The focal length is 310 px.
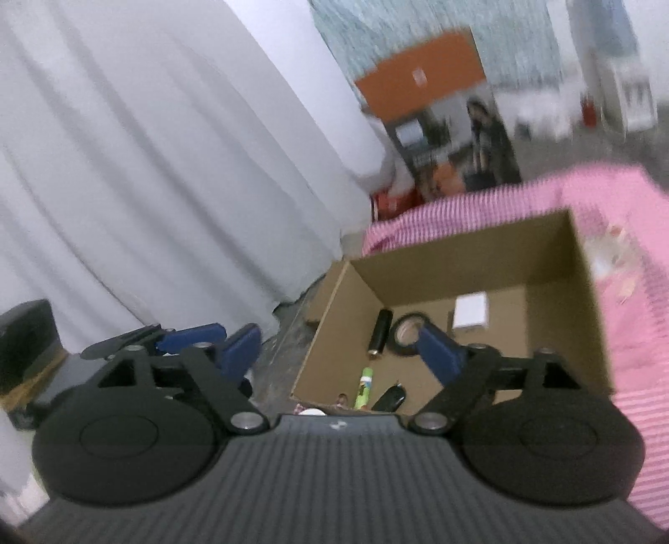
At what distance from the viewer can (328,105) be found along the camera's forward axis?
1.503 m

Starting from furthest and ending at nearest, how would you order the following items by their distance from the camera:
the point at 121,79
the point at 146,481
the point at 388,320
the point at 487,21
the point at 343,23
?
the point at 343,23, the point at 487,21, the point at 121,79, the point at 388,320, the point at 146,481

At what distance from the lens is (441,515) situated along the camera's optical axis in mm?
33

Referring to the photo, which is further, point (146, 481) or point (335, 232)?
point (335, 232)

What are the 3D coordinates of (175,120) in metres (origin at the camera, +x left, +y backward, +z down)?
(0.702, -1.113, -0.593)

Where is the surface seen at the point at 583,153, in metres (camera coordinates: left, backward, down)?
(-1.179, -1.104, -0.507)

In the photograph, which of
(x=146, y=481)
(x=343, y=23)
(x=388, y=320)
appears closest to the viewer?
(x=146, y=481)

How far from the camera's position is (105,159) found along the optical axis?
90.3 centimetres

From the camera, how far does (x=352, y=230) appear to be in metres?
1.790

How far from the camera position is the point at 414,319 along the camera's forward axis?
448 millimetres

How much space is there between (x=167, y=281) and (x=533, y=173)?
1671 mm

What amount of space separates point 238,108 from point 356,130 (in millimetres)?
675

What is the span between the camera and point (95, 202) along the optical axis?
0.877m

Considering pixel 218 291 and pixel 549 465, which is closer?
pixel 549 465

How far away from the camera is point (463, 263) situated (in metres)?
0.401

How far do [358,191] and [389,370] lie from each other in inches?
50.78

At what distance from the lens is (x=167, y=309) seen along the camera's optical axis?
3.473ft

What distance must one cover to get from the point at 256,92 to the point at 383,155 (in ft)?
2.858

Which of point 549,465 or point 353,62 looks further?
point 353,62

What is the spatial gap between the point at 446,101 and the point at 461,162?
261mm

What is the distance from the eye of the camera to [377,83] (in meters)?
1.011

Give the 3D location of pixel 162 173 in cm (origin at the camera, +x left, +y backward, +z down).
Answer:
(71.6, -108.9, -34.6)

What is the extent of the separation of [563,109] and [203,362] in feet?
6.510
